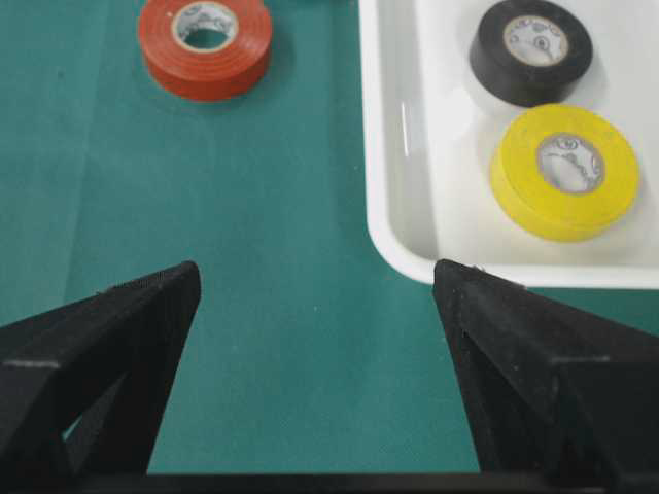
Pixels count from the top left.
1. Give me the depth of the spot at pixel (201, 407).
30.0 cm
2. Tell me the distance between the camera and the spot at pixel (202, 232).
33.7 cm
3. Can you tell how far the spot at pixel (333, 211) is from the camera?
34.7 cm
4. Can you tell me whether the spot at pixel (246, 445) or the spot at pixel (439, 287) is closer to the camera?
the spot at pixel (439, 287)
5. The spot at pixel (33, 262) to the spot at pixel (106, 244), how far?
3.5 cm
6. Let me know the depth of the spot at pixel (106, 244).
33.0 cm
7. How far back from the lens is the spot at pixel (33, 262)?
32.2 cm
